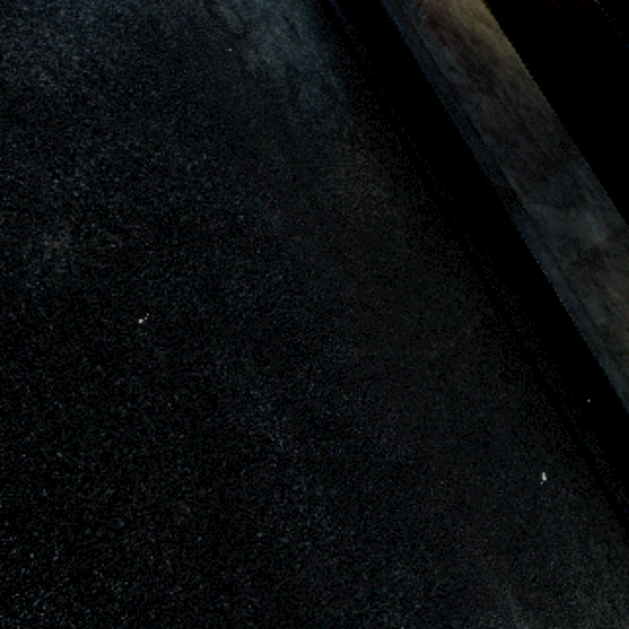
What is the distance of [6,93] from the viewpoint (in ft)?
8.90

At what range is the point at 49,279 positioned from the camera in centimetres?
235

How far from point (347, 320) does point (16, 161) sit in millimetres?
1594

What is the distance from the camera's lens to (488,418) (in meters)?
3.55

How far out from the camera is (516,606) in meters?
2.85

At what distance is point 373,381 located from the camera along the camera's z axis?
10.2 ft

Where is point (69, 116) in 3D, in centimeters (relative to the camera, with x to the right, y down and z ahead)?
(-102, -82, 285)

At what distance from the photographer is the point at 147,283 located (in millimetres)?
2602

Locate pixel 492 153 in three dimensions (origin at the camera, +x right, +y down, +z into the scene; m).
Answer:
(1.48, -1.29, 5.12)

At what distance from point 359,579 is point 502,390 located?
1.81 metres

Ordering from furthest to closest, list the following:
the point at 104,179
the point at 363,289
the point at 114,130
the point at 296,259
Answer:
the point at 363,289
the point at 296,259
the point at 114,130
the point at 104,179

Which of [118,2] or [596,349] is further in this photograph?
[596,349]

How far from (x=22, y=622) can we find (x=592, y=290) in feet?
15.0

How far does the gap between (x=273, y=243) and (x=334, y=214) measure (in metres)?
0.62

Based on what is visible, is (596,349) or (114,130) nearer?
(114,130)

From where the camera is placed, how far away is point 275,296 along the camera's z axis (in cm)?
301

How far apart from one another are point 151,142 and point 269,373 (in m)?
1.24

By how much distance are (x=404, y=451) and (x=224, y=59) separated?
2.51 meters

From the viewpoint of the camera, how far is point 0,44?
112 inches

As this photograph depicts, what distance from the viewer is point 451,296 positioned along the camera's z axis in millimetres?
4034

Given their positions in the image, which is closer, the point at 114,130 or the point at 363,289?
the point at 114,130

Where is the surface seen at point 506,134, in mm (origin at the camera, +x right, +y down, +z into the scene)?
(1746, -1592, 5607)

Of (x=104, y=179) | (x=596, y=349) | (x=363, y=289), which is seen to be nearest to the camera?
(x=104, y=179)
